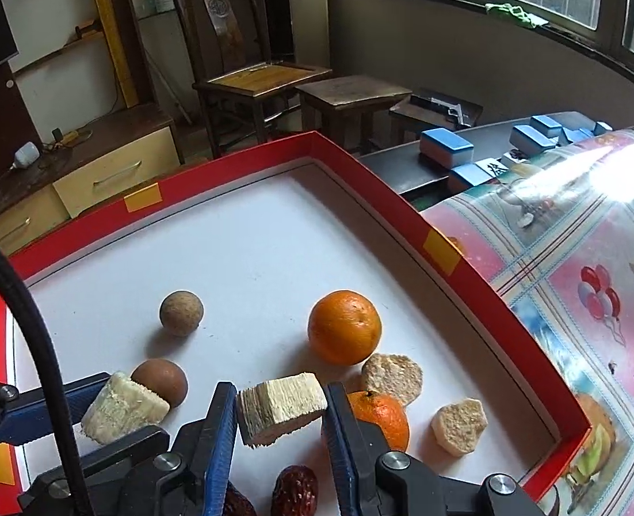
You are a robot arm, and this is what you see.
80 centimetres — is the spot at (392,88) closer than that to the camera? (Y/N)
N
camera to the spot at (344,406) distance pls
It's 10.2 centimetres away.
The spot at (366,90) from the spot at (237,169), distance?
Straight line: 113.1 centimetres.
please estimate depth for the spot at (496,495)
Estimated at 6.1 centimetres.
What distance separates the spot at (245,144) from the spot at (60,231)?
About 159.8 centimetres.
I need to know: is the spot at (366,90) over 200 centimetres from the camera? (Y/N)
N
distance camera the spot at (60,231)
The depth is 18.8 centimetres.
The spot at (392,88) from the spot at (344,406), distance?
Just about 135.6 centimetres.
